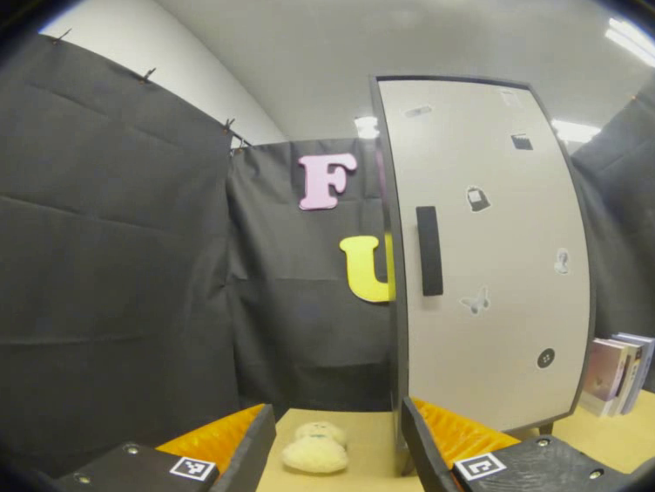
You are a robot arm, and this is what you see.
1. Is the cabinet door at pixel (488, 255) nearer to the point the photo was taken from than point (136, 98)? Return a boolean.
True
